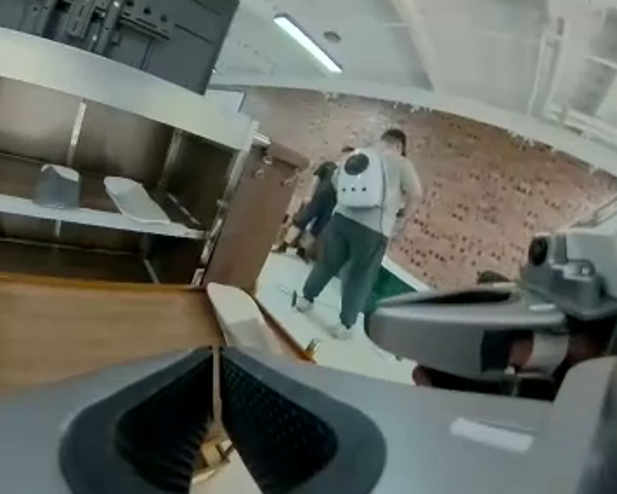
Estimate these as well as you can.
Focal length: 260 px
Query: Please determine whether the white slipper at (234, 311) is closer to the camera than the spot at pixel (54, 245).
Options: Yes | No
Result: Yes
Query: Estimate the camera's range to the spot at pixel (423, 59).
Options: 8.3 feet | 4.1 feet
Result: 8.3 feet
Query: Tell me the distance from the camera to the spot at pixel (201, 139).
Options: 3.9 feet | 6.2 feet | 1.5 feet | 2.4 feet
Result: 2.4 feet
Query: Which of these is closer to the viewer: the spot at pixel (366, 139) or the spot at pixel (366, 7)?
Options: the spot at pixel (366, 139) | the spot at pixel (366, 7)
Result: the spot at pixel (366, 7)
